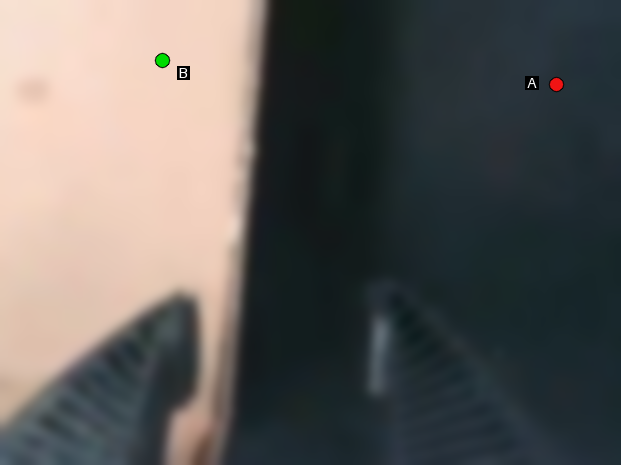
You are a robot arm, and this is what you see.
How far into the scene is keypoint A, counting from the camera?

16.9cm or so.

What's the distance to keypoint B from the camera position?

17.3cm or so.

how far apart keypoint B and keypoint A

~9.1cm

